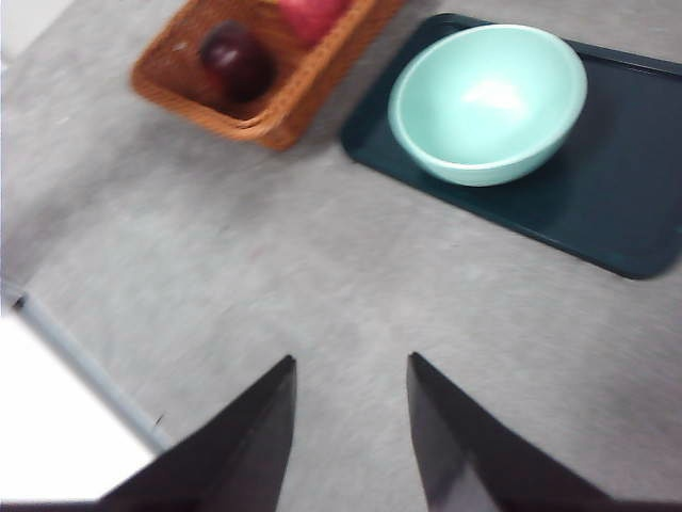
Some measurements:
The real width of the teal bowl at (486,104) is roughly 12.4 centimetres.
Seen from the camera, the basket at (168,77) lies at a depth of 47.0 centimetres.
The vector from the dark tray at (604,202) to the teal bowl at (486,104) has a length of 11.7 centimetres.
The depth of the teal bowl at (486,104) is 37.4 centimetres.
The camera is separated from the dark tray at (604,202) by 31.8 centimetres.
